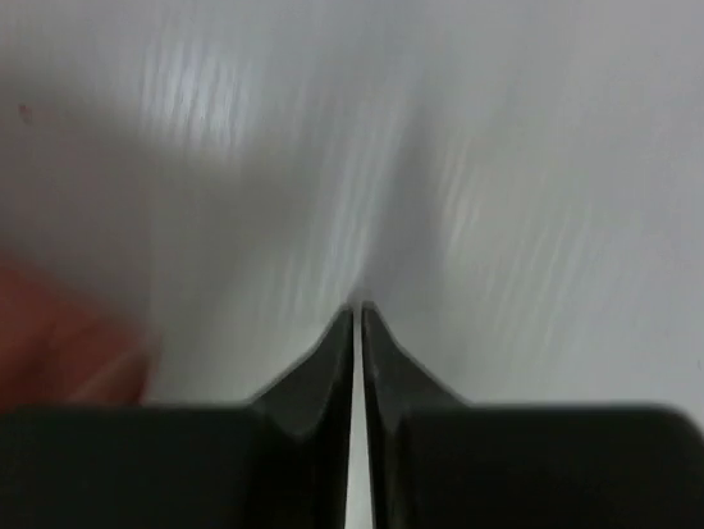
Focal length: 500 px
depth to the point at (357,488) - 12.0 cm
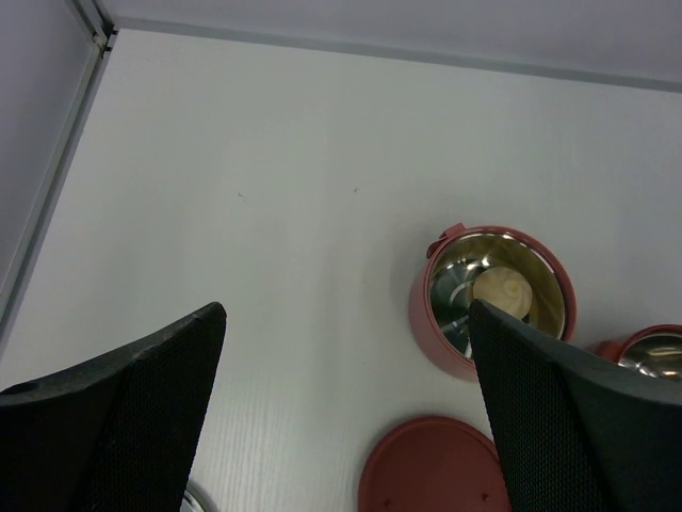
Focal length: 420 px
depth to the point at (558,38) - 54.3 cm
